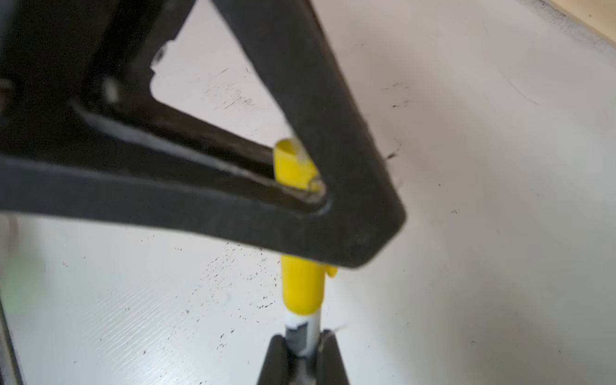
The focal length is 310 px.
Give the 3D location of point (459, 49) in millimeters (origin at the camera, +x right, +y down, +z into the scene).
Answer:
(191, -170, 391)

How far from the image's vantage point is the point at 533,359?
0.27m

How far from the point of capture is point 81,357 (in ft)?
0.89

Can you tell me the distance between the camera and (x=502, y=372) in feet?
0.88

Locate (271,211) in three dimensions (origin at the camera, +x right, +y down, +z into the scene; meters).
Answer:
(-0.006, 0.003, 0.053)

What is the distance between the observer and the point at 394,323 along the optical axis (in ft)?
0.92

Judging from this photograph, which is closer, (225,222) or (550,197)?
(225,222)

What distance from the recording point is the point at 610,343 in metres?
0.28

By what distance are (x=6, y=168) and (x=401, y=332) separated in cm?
29.0

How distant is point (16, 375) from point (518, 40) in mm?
625

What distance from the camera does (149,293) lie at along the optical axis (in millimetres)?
290

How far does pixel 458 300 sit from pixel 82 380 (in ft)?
1.08

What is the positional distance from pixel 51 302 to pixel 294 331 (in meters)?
0.31

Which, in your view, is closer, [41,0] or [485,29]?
[41,0]

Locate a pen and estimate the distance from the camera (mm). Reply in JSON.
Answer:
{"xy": [305, 320], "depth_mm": 85}

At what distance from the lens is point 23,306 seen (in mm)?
286

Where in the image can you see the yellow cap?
[301,288]

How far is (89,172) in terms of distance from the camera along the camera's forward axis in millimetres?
45
